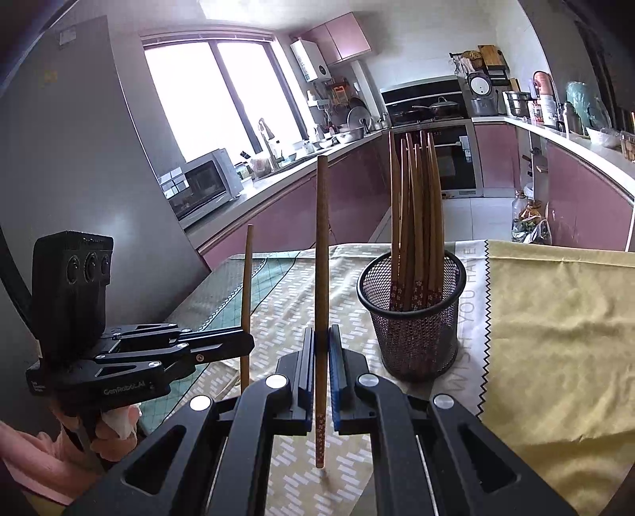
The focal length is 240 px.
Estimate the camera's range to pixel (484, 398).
15.6 centimeters.

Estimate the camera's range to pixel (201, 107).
126.9 centimeters.

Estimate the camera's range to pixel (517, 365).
16.0 centimeters.

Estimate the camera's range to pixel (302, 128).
217.2 centimeters.

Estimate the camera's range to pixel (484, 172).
173.8 centimeters.

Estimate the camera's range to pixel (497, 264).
26.6 centimeters.

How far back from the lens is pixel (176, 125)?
113.3 centimeters.

